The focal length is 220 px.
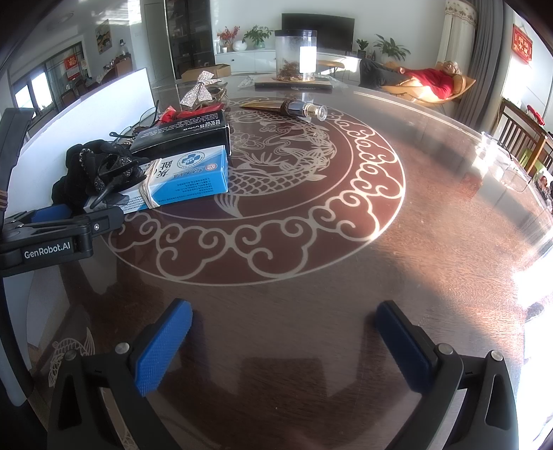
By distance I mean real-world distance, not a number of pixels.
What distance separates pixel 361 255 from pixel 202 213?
11.8 centimetres

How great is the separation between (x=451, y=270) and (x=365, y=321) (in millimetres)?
85

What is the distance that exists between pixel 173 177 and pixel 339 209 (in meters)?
0.128

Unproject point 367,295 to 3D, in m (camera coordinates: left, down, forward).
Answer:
(-0.053, 0.041, 0.115)

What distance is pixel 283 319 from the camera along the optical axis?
109 mm

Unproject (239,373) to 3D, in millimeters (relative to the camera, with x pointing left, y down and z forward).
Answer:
(19, 74, 90)

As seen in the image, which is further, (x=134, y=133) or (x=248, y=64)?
(x=248, y=64)

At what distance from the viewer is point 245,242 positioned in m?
0.141

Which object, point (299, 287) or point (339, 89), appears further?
point (339, 89)

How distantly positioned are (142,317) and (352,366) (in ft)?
0.410

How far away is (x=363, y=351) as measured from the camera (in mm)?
94

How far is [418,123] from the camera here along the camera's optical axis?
291mm

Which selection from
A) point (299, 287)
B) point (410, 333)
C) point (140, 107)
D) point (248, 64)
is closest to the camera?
point (410, 333)

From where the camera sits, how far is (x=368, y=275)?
0.404ft

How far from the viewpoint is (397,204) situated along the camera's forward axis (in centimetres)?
16.2

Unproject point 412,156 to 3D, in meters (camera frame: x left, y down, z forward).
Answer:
(-0.162, -0.086, 0.215)

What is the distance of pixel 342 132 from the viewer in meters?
0.241

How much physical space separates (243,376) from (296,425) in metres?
0.037

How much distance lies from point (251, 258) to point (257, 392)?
0.079m

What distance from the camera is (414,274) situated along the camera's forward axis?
0.121 meters

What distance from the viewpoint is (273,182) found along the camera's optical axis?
179 mm

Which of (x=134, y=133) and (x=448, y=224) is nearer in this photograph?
(x=448, y=224)

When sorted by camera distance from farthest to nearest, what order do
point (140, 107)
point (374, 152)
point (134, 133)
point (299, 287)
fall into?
point (140, 107), point (134, 133), point (374, 152), point (299, 287)
